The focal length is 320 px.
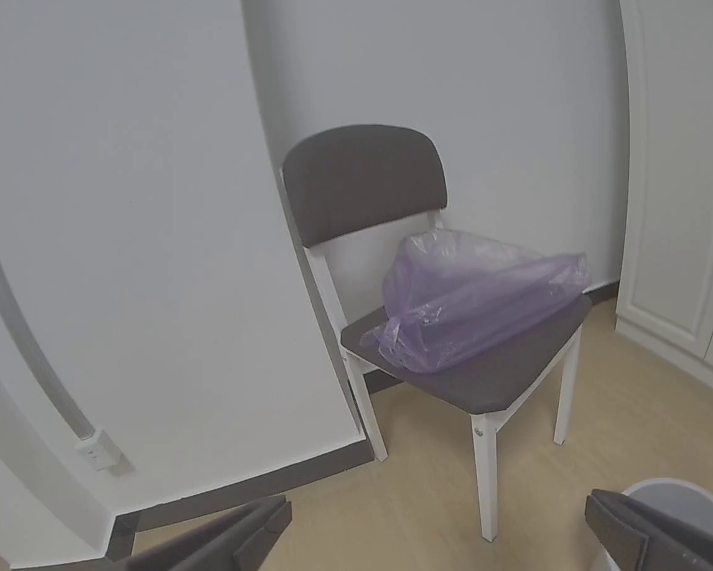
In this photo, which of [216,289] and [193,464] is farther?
[193,464]

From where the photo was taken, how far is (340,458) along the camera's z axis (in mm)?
788

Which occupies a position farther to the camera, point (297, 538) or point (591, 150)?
point (591, 150)

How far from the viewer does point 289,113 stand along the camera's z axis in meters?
0.804

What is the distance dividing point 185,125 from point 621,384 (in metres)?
1.301

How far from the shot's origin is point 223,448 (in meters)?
0.723

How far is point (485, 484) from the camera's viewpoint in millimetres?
434

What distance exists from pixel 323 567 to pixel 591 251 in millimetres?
1441

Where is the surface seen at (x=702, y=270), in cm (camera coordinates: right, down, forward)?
(98.0, -9.4, 59.8)

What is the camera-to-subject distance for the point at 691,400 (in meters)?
0.591

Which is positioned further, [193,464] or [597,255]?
[597,255]

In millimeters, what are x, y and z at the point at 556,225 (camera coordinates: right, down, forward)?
(728, -248, 1052)

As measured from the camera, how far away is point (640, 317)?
866 millimetres

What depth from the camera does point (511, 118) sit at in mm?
900

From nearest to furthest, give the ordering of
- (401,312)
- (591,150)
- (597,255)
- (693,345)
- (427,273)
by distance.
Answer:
(401,312)
(427,273)
(693,345)
(591,150)
(597,255)

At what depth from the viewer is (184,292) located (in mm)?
614

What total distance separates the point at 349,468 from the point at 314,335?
41.4 centimetres

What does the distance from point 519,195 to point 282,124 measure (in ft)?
2.482

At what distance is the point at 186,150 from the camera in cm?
54.6

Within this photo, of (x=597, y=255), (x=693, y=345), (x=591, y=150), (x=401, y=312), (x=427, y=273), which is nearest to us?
(x=401, y=312)

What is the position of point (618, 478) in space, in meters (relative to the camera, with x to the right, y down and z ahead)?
(0.609, 0.448, 0.506)

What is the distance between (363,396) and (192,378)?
0.385 metres

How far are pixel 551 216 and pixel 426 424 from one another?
2.824 ft
